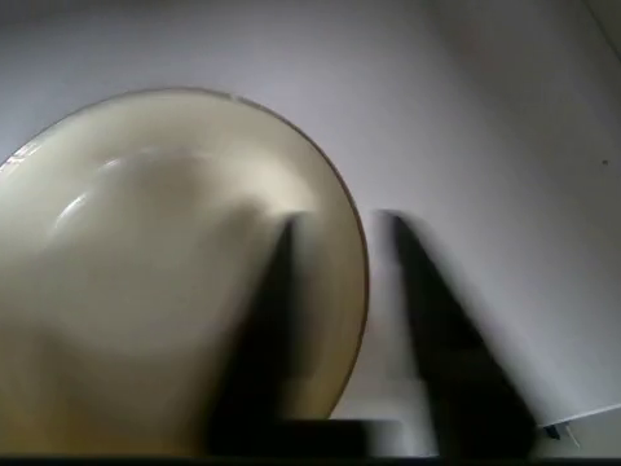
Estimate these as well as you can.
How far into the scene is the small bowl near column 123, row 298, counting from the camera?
approx. 16.1 cm
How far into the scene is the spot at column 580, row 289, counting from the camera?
approx. 15.3 cm
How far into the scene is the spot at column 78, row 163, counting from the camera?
approx. 16.4 cm
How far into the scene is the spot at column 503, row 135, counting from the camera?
approx. 17.7 cm
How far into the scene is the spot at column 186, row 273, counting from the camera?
approx. 16.1 cm
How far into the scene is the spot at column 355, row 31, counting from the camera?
approx. 20.7 cm
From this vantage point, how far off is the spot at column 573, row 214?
approx. 16.2 cm
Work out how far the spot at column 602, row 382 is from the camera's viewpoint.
approx. 14.2 cm
